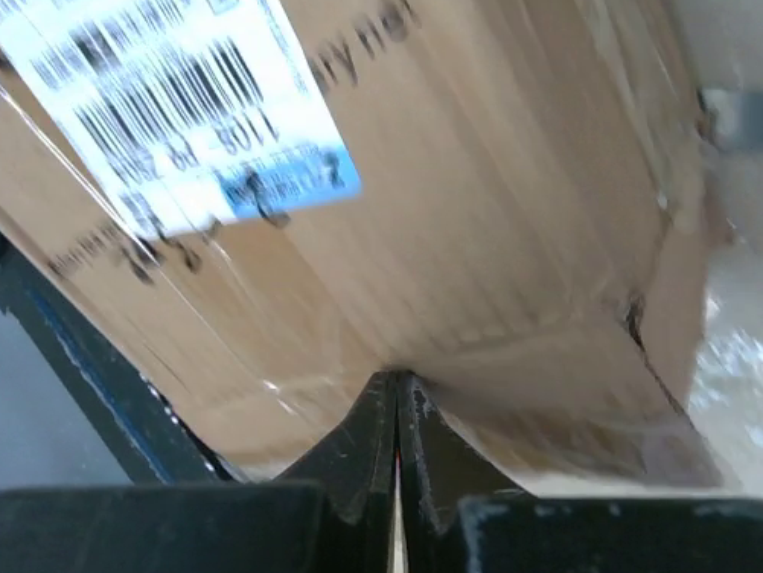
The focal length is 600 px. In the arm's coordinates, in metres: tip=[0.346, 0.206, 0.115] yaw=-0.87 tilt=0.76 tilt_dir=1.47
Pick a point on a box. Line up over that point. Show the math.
Box: at (483, 166)
Where the gripper would land: (545, 283)
Offset right in the image: about 0.029 m, after correcting for the viewing angle (in raw pixels, the point is left of the landing spot)
Offset up in the image: about 0.056 m
Image right, in the arm's axes = (cos(yaw), sin(yaw)) = (cos(-0.87), sin(-0.87)) = (0.645, -0.764)
Image up, in the arm's axes = (-sin(yaw), cos(yaw)) = (0.764, 0.645)
Move = offset right * image right + offset up * image up = 0.029 * (0.645, -0.764) + 0.056 * (0.764, 0.645) = (0.061, 0.014) m
Target = tip + move = (0.346, 0.206) + (0.061, 0.014) = (0.407, 0.220) m
Distance to move = sqrt(0.061^2 + 0.014^2) = 0.063 m
Lined up before the move (within 0.02 m)? 0.063 >= 0.02, so no
